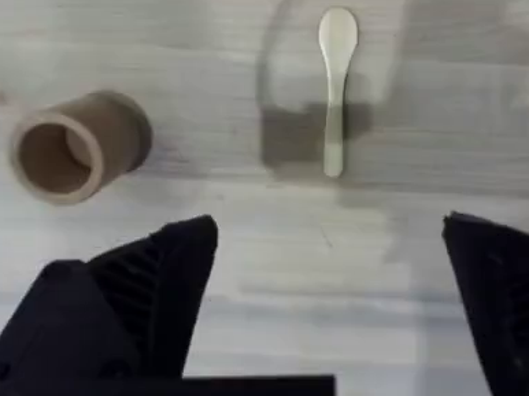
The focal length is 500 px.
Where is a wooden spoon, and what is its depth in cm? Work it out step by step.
Pixel: (337, 34)
Opposite edges: (338, 7), (338, 176)
Apparent span = 176 - 7 = 169 px
Real span ≈ 11.0 cm
Depth = focal length × real span / apparent span = 500 × 11.0 / 169 = 32.5 cm
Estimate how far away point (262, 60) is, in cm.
33.0
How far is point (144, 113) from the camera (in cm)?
34.4
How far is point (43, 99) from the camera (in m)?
0.344
